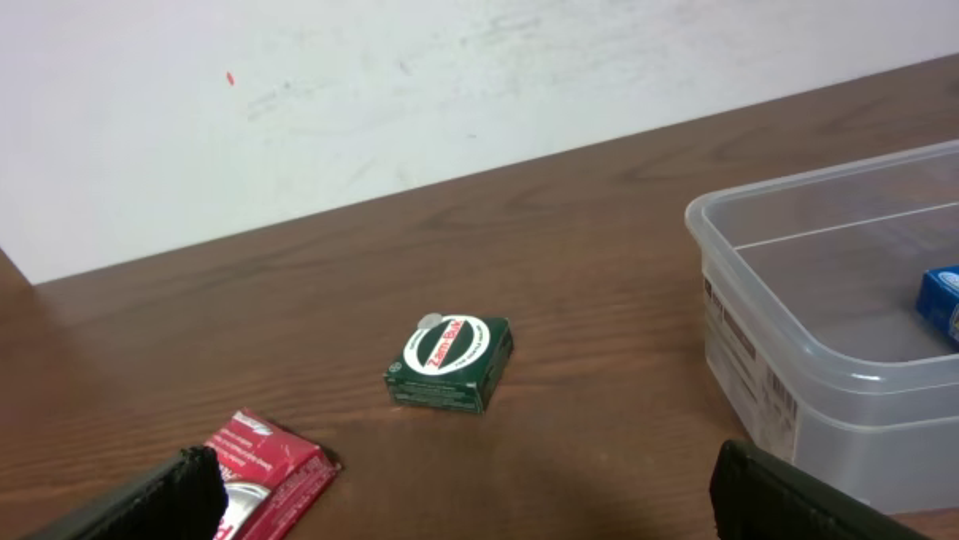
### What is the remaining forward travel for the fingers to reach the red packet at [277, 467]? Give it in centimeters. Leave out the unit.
12.9

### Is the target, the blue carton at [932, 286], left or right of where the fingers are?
right

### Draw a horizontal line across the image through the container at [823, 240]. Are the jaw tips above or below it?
below

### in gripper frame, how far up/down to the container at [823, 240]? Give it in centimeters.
down 2.5

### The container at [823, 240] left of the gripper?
nope

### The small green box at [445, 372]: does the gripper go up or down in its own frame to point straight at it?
down

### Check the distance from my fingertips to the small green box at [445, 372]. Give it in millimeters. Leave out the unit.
215

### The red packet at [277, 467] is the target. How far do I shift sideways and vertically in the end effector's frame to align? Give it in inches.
left 3.6 / down 5.2

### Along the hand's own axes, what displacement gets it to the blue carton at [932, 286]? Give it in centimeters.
right 24.6 / down 4.3 / forward 16.5

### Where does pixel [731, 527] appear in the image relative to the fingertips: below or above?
below

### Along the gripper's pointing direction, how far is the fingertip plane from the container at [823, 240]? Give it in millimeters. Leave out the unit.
184

